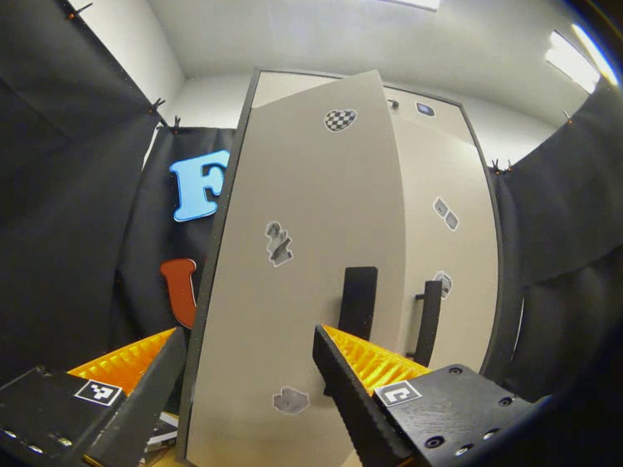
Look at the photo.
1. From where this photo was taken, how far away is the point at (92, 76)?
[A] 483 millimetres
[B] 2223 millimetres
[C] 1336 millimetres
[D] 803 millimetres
[A]
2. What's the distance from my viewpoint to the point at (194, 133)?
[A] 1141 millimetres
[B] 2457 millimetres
[A]
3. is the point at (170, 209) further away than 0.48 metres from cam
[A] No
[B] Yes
[B]
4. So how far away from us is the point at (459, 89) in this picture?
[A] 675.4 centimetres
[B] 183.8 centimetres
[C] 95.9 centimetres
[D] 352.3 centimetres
[B]
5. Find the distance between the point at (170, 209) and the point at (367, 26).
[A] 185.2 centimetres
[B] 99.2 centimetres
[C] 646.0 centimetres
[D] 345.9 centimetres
[A]
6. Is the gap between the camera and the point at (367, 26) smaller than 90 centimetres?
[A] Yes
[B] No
[B]
